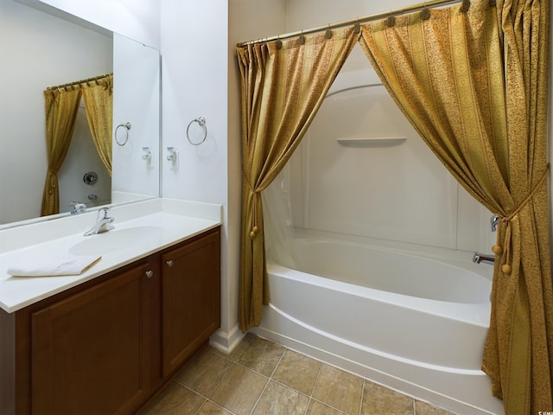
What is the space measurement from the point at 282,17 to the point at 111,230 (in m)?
2.31

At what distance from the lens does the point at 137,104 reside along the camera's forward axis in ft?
5.67

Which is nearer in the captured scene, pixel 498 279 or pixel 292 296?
pixel 498 279

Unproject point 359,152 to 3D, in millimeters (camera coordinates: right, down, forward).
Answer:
(739, -492, 2215)

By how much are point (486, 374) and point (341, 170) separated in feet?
5.41

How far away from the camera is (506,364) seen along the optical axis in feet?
3.51

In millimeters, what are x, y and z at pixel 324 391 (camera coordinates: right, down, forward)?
(267, 1021, 1375)

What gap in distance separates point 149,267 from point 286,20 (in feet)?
8.16

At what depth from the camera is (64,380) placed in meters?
0.86

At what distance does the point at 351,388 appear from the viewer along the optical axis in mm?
1390

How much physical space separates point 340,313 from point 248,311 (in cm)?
62

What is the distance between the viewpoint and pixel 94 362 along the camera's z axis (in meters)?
0.95

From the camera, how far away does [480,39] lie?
1.07 m

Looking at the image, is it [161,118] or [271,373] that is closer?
[271,373]

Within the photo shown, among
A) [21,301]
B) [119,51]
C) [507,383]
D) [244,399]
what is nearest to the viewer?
[21,301]

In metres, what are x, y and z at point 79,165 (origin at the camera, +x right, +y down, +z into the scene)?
(-1.14, -0.24, 1.42)

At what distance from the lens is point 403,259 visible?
209cm

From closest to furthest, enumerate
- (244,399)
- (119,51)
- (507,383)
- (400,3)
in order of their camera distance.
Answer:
(507,383) < (244,399) < (119,51) < (400,3)

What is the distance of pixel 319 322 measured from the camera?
62.1 inches

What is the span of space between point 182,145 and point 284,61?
87 centimetres

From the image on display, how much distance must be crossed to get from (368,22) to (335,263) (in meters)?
1.83

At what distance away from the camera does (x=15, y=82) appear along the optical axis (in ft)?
3.82

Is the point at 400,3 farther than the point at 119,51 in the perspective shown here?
Yes
